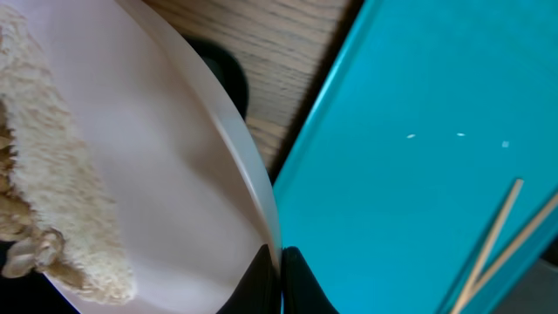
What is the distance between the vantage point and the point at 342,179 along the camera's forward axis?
22.6 cm

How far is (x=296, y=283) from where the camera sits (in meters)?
0.066

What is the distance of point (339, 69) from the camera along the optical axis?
18.5 centimetres

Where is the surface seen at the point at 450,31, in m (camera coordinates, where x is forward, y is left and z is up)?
(0.195, -0.119, 0.088)

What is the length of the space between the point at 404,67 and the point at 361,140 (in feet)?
0.196

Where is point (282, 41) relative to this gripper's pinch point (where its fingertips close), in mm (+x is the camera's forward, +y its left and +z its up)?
(85, -2, 108)

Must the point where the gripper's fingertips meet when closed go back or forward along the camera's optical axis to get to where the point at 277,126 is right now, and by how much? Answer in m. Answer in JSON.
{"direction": "forward", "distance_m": 0.107}

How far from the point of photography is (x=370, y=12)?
17.4 cm

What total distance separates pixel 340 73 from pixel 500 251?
275mm

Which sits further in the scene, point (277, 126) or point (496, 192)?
point (496, 192)

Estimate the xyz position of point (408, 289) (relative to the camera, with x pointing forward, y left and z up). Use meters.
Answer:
(0.296, -0.136, -0.138)

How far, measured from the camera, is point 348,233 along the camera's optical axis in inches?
9.82

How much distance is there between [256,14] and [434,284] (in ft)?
1.035

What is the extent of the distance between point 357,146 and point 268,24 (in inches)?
4.24

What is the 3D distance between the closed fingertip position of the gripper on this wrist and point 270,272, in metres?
0.022

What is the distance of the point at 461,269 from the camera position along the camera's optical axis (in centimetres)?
30.0

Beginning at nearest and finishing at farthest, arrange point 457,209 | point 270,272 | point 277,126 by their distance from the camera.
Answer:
point 270,272 → point 277,126 → point 457,209

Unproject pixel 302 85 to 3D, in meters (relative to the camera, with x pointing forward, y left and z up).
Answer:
(0.194, -0.015, 0.049)

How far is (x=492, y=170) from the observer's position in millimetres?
253

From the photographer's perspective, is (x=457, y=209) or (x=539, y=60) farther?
(x=457, y=209)

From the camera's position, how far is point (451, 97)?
21.5 centimetres

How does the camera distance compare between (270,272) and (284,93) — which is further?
(284,93)

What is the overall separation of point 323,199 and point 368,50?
11.6 cm

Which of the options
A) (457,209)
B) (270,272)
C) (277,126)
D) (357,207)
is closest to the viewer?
(270,272)

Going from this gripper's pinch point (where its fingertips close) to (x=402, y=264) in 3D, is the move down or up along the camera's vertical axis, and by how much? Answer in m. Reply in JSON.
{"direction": "down", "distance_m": 0.072}

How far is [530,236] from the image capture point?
295 mm

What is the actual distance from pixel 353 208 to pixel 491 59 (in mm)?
153
